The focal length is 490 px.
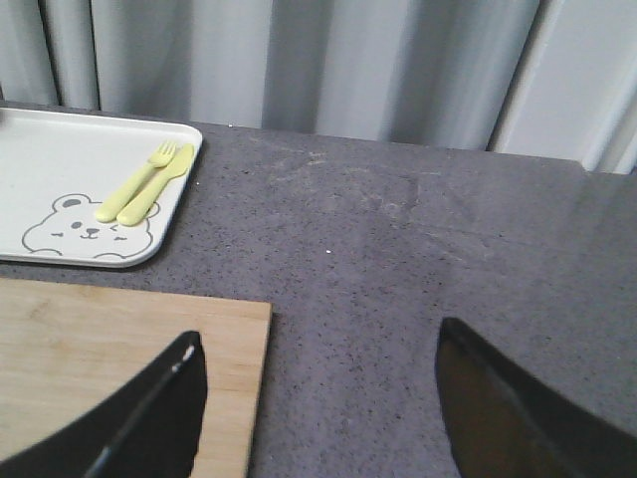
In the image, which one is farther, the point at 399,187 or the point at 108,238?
the point at 399,187

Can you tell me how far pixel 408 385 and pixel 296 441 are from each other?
3.83 inches

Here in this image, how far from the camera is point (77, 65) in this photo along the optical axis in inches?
25.21

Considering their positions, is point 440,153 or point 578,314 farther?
point 440,153

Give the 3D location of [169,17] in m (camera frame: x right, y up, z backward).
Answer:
(-0.189, 0.273, -0.642)

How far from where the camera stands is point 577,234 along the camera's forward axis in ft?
1.809

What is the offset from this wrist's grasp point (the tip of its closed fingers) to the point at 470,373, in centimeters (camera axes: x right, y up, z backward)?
(2.7, 0.4, 2.2)

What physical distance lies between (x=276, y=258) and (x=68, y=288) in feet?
0.583

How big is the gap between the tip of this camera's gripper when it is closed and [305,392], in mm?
259

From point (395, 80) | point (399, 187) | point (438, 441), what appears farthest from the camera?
point (395, 80)

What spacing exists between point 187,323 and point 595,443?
342 mm

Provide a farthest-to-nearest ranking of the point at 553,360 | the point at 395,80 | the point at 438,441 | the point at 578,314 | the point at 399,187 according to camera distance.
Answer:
the point at 395,80 > the point at 399,187 > the point at 578,314 > the point at 553,360 > the point at 438,441

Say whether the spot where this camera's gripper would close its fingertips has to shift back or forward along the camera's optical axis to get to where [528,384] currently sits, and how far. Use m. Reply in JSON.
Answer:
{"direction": "back", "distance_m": 0.033}

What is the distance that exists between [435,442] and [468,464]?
0.875 feet

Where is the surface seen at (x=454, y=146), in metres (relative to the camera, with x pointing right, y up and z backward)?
(0.199, 0.116, -0.705)

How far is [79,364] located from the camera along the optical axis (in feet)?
1.118

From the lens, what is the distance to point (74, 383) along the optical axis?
329 mm

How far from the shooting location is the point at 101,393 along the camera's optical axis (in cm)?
32.6

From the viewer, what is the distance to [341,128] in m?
0.699

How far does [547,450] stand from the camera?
6.6 centimetres

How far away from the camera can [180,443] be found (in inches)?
3.79

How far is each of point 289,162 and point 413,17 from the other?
0.235 metres

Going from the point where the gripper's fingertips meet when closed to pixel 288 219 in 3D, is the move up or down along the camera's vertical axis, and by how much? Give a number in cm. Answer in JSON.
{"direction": "up", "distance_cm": 4.0}

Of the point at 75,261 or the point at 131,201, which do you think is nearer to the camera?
the point at 75,261

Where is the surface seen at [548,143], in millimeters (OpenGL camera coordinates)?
(320, 115, -677)

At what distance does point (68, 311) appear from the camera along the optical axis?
0.375 m

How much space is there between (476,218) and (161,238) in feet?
1.118
